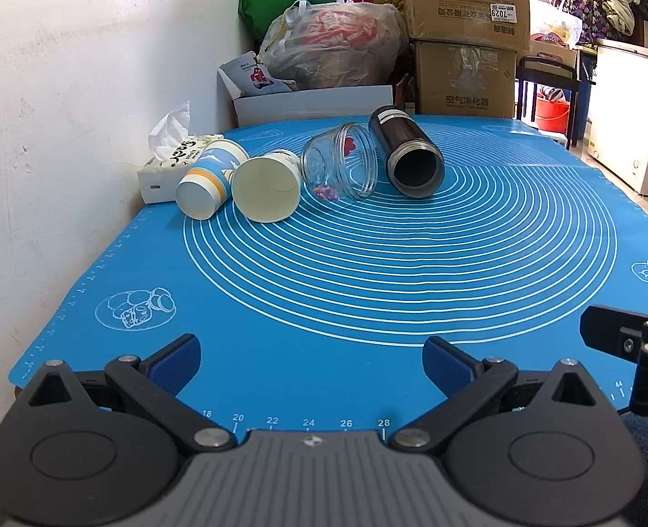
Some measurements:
What depth would a depth sensor at the camera report for the blue-and-orange banded paper cup @ (209, 178)? The camera is 332 mm from the blue-and-orange banded paper cup @ (209, 178).
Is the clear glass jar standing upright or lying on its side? Lying on its side
Give the depth of the black flask @ (407, 151) relative to the camera. The camera is 313 mm from the black flask @ (407, 151).
depth from camera for the surface at (268, 197) The depth is 322 mm.
The white paper cup @ (268, 185) or the blue mat @ (359, 306): which one is nearer the camera? The closer one is the blue mat.
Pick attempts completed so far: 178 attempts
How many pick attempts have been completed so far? A total of 178 attempts have been completed so far.
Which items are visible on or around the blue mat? Two paper cups, a glass jar, a dark cylindrical container, a tissue pack, a plastic bag and cardboard boxes are visible.
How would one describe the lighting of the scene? Bright and fairly even
